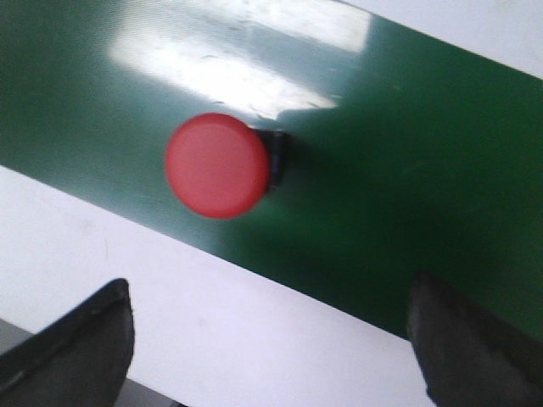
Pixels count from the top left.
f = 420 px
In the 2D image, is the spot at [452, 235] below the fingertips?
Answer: No
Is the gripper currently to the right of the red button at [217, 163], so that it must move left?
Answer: Yes
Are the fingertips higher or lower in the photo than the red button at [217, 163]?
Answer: Lower
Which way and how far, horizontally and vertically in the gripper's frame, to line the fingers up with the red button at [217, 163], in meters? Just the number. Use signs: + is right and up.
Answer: -0.019, 0.035
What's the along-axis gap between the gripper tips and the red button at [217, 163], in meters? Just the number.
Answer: 0.024
